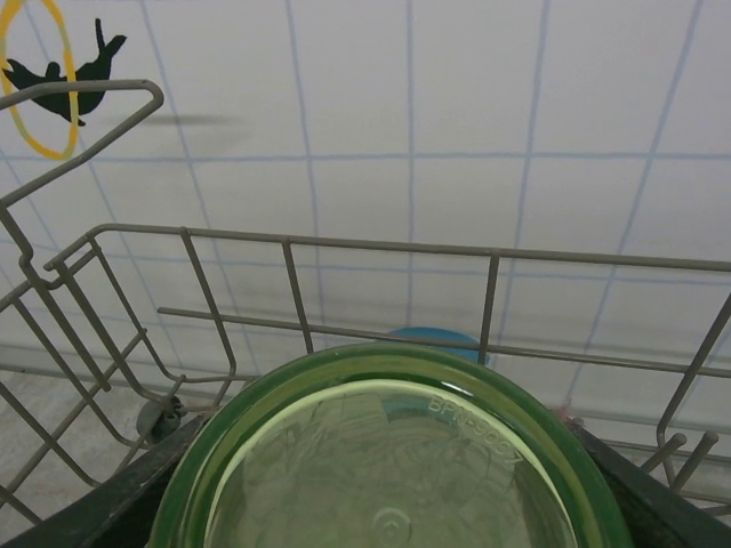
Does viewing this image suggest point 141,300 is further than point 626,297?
Yes

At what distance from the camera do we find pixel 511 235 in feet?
0.895

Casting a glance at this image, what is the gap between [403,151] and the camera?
254mm

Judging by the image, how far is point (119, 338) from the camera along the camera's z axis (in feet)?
1.358

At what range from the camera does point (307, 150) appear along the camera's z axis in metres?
0.265

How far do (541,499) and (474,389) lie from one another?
0.058 feet

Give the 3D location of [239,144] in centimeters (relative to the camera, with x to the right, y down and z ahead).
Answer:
(-8.0, -7.9, 27.2)

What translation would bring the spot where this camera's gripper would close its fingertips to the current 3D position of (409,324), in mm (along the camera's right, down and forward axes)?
(27, 3, 239)

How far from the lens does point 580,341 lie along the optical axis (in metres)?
0.311

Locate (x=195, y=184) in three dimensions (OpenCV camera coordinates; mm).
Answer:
(-115, -60, 295)

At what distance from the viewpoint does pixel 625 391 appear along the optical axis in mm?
327

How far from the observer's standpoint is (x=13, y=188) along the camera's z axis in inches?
12.90

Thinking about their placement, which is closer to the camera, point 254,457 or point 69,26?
point 254,457

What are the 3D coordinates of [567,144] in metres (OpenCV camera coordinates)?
(0.104, -0.069, 0.234)

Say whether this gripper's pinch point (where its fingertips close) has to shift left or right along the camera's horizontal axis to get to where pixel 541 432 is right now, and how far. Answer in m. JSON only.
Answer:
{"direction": "right", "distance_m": 0.023}

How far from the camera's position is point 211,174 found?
0.945ft

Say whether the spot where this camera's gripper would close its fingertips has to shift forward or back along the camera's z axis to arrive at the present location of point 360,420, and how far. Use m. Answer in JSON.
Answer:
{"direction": "back", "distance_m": 0.025}

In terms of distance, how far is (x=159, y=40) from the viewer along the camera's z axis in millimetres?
242

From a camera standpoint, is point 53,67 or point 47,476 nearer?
point 53,67

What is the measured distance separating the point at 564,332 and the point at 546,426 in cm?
26.7

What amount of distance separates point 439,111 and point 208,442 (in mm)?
212

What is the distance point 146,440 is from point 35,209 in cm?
19.5

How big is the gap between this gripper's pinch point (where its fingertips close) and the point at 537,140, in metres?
0.197

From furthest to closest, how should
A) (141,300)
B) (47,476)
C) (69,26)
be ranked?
(141,300) → (47,476) → (69,26)

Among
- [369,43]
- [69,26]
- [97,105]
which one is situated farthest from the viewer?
[97,105]

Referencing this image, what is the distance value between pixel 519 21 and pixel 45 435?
1.059 feet
